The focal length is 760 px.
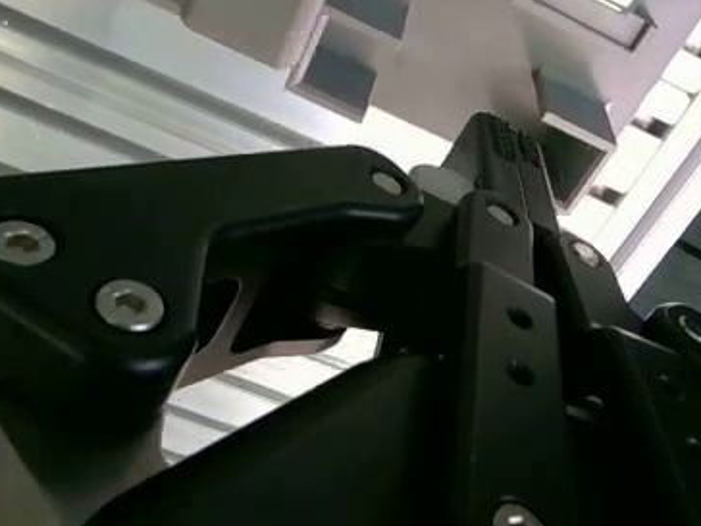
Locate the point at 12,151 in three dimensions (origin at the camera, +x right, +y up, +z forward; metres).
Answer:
(-0.160, 0.054, 0.378)

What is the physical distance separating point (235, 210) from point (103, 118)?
290mm

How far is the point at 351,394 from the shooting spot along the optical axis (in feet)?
0.27

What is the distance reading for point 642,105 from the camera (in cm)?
31.9

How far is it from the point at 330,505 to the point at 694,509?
0.04 meters

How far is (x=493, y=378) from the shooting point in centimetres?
8.1

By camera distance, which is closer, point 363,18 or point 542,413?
point 542,413

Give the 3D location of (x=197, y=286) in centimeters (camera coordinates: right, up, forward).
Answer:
(-1.6, -0.2, 8.4)

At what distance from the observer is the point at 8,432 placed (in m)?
0.07

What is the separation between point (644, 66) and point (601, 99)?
0.87 inches

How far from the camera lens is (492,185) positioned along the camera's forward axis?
0.13 m

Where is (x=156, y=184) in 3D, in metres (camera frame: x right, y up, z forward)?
(-0.023, 0.010, 0.095)

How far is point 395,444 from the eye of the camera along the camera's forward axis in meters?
0.08

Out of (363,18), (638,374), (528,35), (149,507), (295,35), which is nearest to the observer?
(149,507)

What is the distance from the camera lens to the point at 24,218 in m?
0.08

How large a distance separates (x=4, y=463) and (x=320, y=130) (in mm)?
286

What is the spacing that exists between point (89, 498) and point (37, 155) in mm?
339

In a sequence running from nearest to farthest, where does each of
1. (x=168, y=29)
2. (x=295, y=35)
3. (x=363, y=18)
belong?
(x=295, y=35), (x=363, y=18), (x=168, y=29)

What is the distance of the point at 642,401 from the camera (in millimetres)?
87

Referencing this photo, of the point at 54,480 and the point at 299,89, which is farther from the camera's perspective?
the point at 299,89

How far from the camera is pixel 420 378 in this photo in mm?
88

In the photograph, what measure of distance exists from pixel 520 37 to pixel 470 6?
0.03m

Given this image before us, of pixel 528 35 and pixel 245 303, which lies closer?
pixel 245 303
